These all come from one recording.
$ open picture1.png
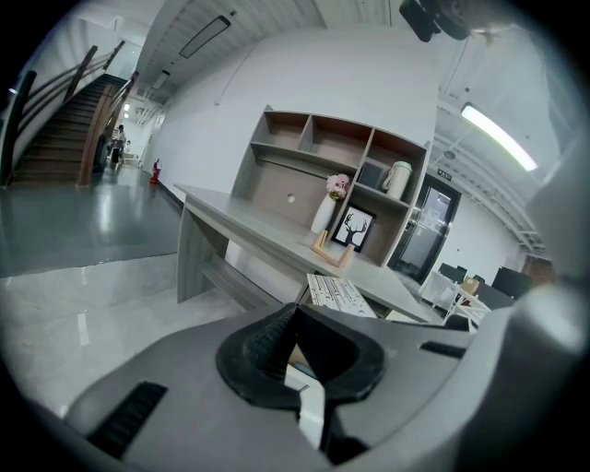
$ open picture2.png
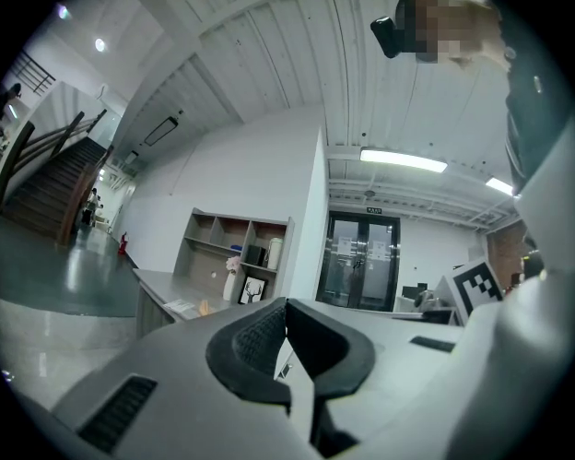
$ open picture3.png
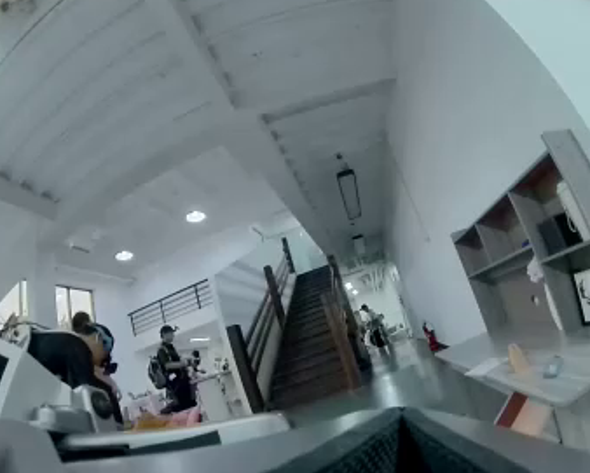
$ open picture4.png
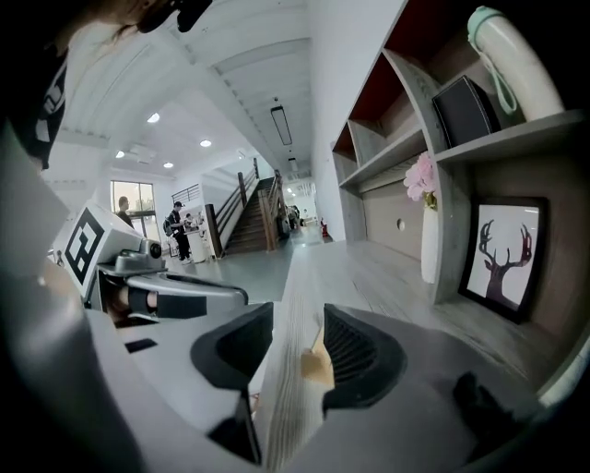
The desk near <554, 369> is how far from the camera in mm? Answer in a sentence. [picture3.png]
It's roughly 348 millimeters from the lens.
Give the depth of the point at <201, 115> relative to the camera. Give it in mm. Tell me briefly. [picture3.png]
About 2123 millimeters from the camera.
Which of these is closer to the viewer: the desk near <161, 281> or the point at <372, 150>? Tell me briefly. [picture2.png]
The desk near <161, 281>, by the look of it.
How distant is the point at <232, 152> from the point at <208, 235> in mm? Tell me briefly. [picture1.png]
Around 750 millimeters, point to point.
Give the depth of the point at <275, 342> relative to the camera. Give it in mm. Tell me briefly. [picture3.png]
Approximately 4496 millimeters.
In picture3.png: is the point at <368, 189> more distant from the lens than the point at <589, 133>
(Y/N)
Y
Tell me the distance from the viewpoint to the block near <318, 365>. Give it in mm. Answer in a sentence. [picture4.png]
I'd say 121 millimeters.
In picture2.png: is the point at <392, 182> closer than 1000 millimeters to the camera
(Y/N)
N
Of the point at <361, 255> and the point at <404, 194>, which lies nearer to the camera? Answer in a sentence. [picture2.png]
The point at <404, 194> is closer to the camera.
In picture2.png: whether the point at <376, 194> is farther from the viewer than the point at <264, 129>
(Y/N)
Y
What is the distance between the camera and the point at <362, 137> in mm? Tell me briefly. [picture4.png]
425 millimeters from the camera.
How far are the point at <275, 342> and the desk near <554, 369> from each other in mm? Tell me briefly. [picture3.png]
Somewhere around 4521 millimeters.
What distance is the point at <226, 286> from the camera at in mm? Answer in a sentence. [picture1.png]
It's 690 millimeters away.
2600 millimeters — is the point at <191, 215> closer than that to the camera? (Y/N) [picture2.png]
Y
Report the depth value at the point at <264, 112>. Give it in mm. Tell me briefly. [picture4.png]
Maybe 1968 millimeters.
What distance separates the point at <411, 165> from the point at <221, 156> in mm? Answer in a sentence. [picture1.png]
That's roughly 1384 millimeters.
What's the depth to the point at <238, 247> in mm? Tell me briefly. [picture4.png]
Maybe 3219 millimeters.
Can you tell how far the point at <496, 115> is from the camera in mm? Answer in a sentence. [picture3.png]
The camera is 834 millimeters from the point at <496, 115>.
